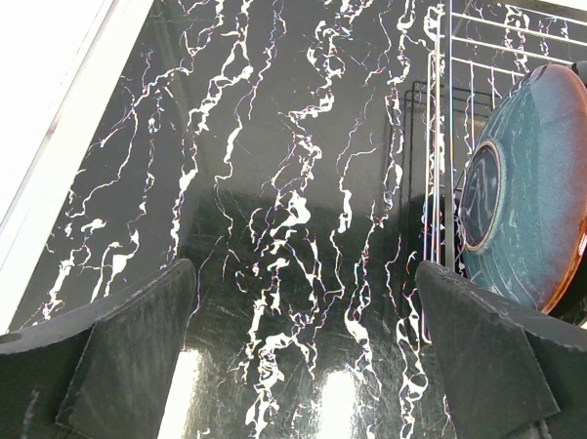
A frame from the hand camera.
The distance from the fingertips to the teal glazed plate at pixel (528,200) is 7.0 inches.
